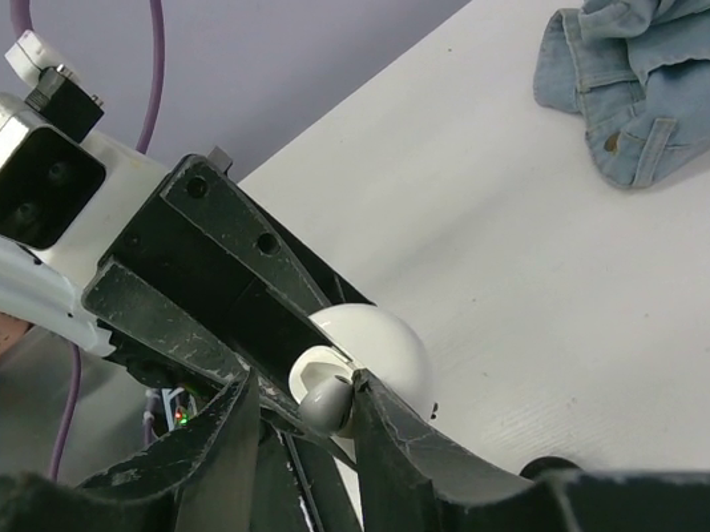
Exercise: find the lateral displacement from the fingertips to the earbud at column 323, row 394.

Right 0.5 cm

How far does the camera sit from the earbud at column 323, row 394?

14.1 cm

